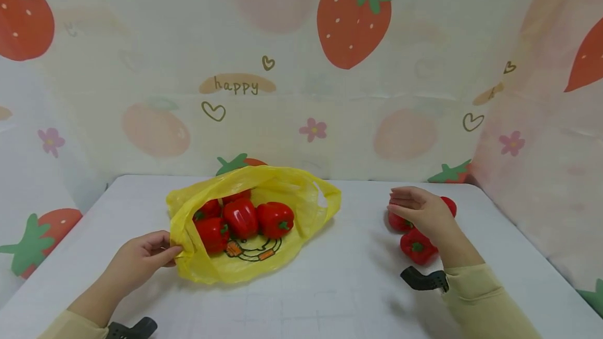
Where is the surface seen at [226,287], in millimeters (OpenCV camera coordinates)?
(-133, 233, 467)

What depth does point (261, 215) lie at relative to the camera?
1.814 ft

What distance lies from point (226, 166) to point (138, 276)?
38.3cm

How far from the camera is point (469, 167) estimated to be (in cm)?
76.7

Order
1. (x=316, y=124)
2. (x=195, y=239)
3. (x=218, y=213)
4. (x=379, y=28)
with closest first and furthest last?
1. (x=195, y=239)
2. (x=379, y=28)
3. (x=218, y=213)
4. (x=316, y=124)

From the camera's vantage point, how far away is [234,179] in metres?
0.518

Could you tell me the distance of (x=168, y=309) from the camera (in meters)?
0.432

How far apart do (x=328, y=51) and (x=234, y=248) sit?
48.1 cm

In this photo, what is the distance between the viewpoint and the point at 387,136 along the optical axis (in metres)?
0.679

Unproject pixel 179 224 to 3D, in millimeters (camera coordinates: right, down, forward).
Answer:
(-197, 99, 426)

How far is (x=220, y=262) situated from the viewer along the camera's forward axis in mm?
511

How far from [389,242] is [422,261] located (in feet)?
0.253

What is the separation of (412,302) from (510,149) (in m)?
0.506

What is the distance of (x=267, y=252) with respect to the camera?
0.538 metres

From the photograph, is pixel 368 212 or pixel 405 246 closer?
pixel 405 246

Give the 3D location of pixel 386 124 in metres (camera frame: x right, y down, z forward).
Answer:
(0.207, -0.122, 0.654)

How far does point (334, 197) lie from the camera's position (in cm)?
59.0

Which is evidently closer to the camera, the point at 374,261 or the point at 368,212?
the point at 374,261

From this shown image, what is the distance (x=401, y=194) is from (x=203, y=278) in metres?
0.385

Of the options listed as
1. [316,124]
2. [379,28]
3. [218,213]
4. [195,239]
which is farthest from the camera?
[316,124]

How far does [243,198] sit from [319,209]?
0.565 ft

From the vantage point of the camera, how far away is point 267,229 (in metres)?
0.550

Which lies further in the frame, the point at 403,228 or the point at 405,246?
the point at 403,228
